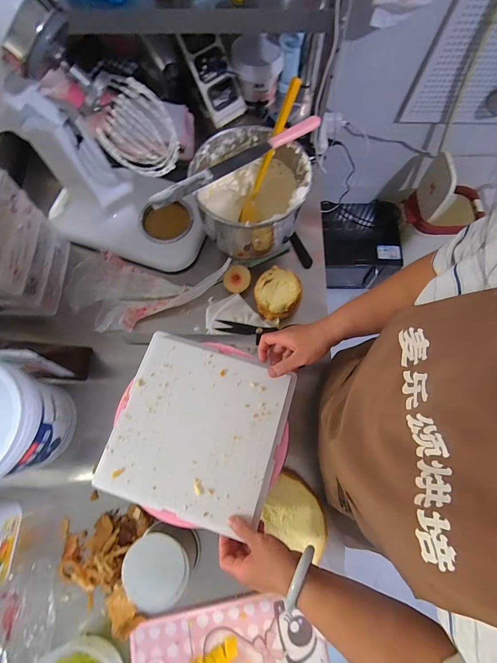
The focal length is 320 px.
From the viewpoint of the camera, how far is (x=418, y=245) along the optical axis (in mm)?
1259

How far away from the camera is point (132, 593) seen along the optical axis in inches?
18.94

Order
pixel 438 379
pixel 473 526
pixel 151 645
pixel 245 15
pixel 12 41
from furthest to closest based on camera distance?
1. pixel 245 15
2. pixel 151 645
3. pixel 12 41
4. pixel 438 379
5. pixel 473 526

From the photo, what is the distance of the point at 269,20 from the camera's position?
1.959 feet

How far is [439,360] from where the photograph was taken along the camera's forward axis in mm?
286

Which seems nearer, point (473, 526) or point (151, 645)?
point (473, 526)

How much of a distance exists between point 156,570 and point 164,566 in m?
0.013

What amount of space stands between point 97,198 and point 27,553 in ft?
2.331

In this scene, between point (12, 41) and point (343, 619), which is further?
point (12, 41)

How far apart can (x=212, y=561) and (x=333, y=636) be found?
284 millimetres

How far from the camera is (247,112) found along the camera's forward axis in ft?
2.876

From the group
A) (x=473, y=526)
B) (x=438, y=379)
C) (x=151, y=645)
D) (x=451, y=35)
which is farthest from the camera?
(x=451, y=35)

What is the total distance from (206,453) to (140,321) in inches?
14.08

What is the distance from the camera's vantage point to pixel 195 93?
0.841 m

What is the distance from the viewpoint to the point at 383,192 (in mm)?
1332

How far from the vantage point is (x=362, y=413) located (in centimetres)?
35.0

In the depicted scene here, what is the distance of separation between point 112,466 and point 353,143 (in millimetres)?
1204

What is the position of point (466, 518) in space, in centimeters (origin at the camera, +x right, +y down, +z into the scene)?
(16.5, 14.1, 23.9)

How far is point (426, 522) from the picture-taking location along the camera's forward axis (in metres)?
0.257

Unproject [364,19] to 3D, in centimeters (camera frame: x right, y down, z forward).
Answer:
(26.9, -72.5, 73.7)

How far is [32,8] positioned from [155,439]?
609mm

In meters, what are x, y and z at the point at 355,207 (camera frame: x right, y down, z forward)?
(0.462, -0.536, 1.363)

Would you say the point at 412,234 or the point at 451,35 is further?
the point at 412,234
